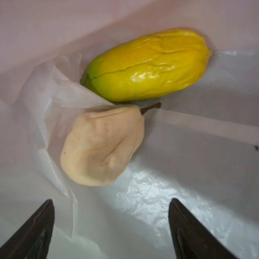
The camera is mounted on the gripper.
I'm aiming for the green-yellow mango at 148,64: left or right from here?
Right
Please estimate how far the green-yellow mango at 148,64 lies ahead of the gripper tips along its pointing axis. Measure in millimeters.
67 millimeters
